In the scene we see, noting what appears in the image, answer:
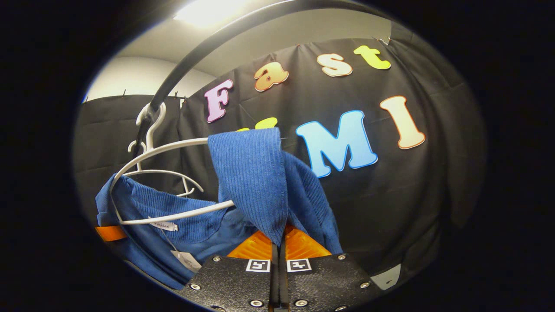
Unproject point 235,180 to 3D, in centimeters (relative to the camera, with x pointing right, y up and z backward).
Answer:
(-3.5, -2.0, -10.8)

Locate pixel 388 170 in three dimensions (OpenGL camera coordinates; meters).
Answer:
(0.498, -0.055, -0.480)

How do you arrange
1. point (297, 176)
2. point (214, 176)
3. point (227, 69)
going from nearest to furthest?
1. point (297, 176)
2. point (214, 176)
3. point (227, 69)

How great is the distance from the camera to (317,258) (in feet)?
0.207

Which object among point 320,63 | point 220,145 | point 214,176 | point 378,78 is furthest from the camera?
point 214,176

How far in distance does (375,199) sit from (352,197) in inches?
4.61

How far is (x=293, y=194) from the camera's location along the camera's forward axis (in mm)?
141

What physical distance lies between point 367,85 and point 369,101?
11.6 centimetres

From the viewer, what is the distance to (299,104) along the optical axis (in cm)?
66.5

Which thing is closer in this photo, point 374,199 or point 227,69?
point 374,199

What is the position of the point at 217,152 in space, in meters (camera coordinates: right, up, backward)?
(-0.055, 0.007, -0.114)

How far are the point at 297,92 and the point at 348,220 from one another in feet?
2.562

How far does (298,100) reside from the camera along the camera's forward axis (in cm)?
66.7

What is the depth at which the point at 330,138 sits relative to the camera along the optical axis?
0.604 metres

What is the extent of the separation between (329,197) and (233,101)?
0.873m

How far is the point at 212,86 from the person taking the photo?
89.6 centimetres

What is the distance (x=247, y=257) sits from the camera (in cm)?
7.2

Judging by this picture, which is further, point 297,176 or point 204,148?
point 204,148

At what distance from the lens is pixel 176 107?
3.400ft

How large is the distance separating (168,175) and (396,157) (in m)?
1.595

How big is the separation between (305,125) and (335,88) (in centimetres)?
29.7

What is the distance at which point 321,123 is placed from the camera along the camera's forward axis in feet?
2.038

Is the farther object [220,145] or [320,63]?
[320,63]
